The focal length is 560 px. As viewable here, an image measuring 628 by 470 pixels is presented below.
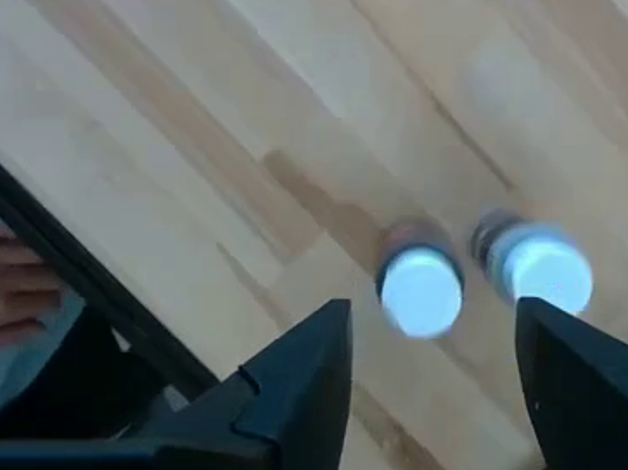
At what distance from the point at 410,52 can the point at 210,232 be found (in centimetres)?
13.6

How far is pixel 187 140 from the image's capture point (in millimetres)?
295

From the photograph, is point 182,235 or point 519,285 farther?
point 182,235

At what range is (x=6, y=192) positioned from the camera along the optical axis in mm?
314

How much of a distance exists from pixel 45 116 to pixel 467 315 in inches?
9.37

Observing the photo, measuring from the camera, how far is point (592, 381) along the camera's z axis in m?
0.071

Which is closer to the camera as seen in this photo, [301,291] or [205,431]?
[205,431]

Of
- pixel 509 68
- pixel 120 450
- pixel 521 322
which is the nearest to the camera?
pixel 120 450

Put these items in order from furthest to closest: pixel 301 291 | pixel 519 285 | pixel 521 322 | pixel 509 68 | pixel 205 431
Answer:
pixel 301 291
pixel 509 68
pixel 519 285
pixel 521 322
pixel 205 431

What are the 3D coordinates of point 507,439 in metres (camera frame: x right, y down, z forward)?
(0.104, 0.110, 0.290)

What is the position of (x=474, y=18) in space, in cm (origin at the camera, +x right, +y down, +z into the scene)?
(7.8, -10.5, 26.4)

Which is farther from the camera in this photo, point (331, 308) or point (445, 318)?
point (445, 318)

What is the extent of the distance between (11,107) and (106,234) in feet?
0.258

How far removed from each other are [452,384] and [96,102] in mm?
233

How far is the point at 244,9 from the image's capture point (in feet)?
0.920

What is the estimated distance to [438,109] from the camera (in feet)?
0.894

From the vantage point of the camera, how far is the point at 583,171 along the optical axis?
26.5 cm

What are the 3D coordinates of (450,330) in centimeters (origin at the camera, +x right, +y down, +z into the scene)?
(7.2, 5.0, 28.7)

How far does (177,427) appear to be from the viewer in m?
0.064

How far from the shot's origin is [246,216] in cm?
29.6

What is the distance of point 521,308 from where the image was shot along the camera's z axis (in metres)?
0.099

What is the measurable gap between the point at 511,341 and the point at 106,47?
0.830 feet

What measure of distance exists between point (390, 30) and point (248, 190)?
0.107 m
